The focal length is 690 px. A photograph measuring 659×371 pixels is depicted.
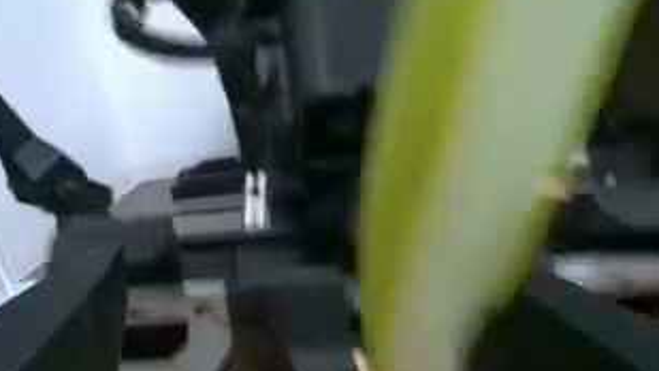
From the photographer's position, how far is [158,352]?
0.224m

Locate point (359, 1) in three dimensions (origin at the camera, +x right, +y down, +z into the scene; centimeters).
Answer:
(0.7, -4.6, 17.2)

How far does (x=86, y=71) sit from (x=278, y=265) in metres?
2.775

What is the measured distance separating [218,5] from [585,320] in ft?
0.548

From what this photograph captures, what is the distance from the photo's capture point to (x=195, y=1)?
218mm

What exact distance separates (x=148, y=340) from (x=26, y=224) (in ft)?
9.607

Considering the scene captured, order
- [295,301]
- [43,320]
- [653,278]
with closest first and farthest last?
[43,320] < [295,301] < [653,278]

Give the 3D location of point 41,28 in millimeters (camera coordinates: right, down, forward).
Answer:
(-1145, -623, 2598)

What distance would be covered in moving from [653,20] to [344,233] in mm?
452

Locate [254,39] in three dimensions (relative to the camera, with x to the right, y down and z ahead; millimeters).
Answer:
(-25, -48, 223)

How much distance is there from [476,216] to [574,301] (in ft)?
0.057

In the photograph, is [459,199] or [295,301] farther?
[295,301]

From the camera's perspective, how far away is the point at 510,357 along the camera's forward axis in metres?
0.094

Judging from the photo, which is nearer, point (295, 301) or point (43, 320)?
point (43, 320)

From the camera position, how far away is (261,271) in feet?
0.599

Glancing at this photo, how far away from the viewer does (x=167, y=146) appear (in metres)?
2.959

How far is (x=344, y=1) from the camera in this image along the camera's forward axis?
0.561ft

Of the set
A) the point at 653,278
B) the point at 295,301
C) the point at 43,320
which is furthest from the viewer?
the point at 653,278

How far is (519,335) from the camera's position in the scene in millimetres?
92

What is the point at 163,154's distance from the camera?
117.11 inches

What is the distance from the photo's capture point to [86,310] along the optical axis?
81 millimetres

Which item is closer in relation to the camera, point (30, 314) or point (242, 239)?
point (30, 314)

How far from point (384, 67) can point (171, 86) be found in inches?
110.45
